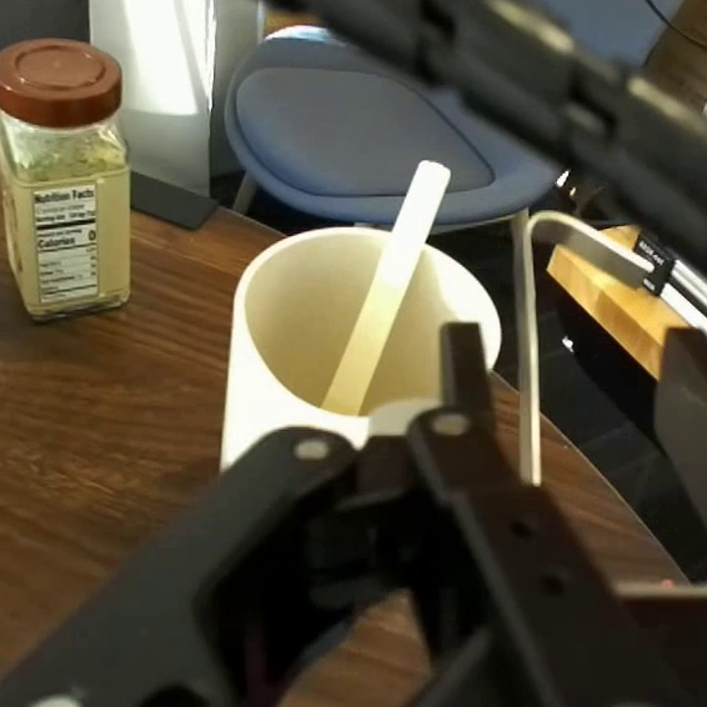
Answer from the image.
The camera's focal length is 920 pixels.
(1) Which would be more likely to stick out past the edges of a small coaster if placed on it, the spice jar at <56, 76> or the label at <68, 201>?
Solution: the spice jar
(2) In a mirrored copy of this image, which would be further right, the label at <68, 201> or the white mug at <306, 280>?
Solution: the label
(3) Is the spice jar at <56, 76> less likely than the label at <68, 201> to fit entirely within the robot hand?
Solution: yes
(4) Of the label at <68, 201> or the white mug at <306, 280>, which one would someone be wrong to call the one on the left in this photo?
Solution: the white mug
